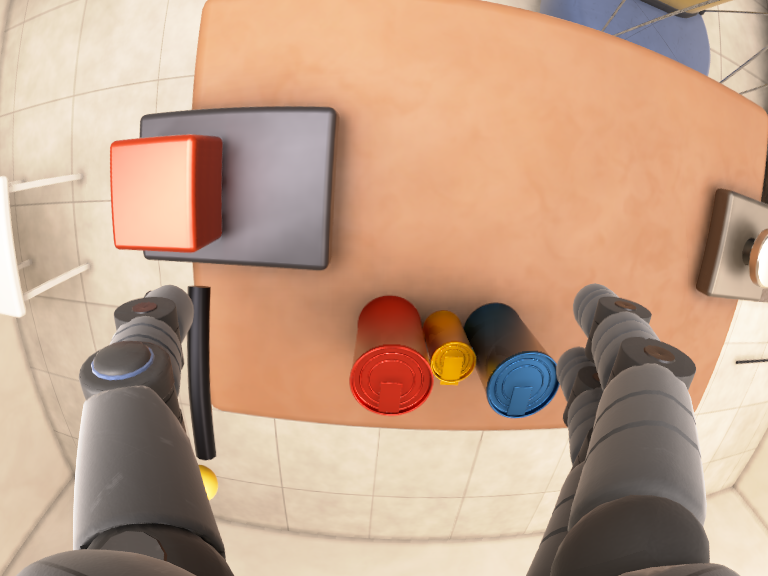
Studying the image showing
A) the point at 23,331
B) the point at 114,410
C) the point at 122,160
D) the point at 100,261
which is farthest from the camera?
the point at 23,331

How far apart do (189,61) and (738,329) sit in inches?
92.02

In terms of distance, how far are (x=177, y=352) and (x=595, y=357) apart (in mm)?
135

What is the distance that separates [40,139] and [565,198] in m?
1.627

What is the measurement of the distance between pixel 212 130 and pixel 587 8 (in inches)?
38.01

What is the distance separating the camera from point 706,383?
1.170 feet

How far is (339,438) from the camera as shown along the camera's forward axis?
1.328 meters

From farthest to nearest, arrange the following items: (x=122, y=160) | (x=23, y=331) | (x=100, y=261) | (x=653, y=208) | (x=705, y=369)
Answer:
(x=23, y=331) → (x=100, y=261) → (x=705, y=369) → (x=653, y=208) → (x=122, y=160)

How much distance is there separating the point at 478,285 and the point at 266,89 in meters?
0.232

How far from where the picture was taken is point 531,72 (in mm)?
256

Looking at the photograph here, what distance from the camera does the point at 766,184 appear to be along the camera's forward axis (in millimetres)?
976

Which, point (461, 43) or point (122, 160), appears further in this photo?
point (461, 43)

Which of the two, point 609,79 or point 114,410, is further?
point 609,79

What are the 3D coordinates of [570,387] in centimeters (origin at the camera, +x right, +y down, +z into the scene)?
(7.5, 4.0, 14.1)

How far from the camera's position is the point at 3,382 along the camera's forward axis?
1.079 m

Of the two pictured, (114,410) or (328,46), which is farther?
(328,46)

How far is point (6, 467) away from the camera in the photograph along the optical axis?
3.310 ft

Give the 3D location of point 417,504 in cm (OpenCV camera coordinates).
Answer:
(14.1, 91.3, 145.5)

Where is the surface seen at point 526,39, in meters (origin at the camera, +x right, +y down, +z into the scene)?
(0.112, -0.196, 0.247)

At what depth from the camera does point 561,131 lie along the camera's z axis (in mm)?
271

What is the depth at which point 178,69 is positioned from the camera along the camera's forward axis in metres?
0.913

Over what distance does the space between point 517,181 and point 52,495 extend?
2393mm

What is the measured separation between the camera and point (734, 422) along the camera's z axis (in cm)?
139.5
